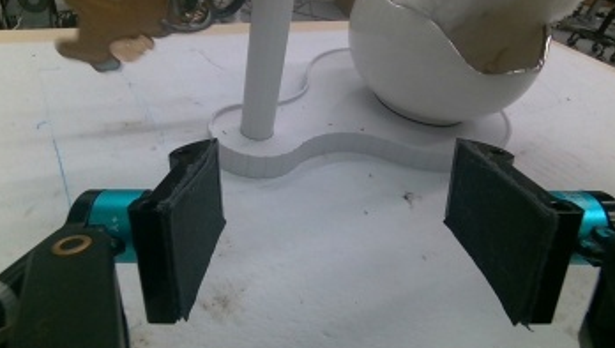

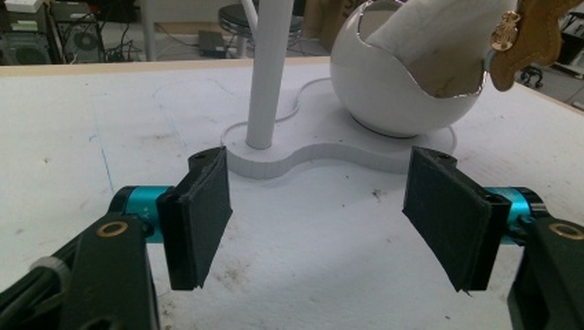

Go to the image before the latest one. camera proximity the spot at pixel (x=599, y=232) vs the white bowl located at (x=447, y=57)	The spot at pixel (x=599, y=232).
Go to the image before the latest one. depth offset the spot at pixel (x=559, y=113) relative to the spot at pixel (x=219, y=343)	0.236 meters.
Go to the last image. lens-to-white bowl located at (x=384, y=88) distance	0.233 meters.
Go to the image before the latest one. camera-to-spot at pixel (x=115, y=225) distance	0.072 meters.
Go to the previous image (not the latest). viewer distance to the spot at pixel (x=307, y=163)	0.241 meters.
